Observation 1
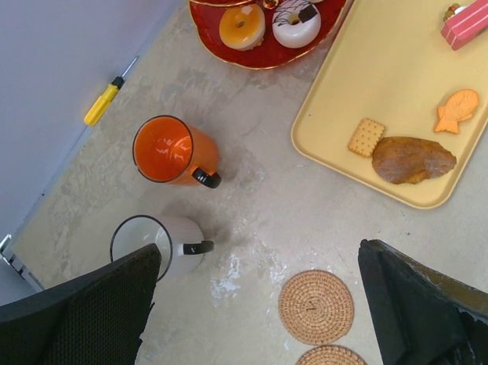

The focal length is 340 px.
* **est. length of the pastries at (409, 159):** 3.9 inches
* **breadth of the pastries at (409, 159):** 2.2 inches
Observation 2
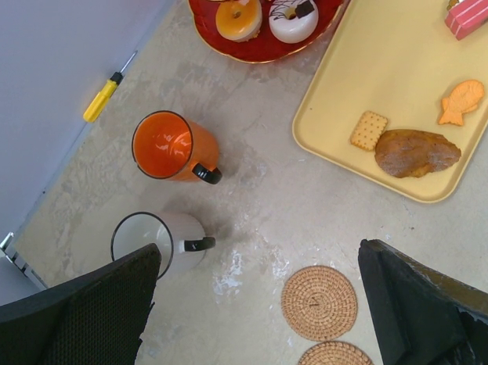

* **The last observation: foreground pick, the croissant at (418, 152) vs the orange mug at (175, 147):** The croissant
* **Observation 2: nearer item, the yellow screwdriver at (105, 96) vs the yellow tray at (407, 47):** The yellow tray
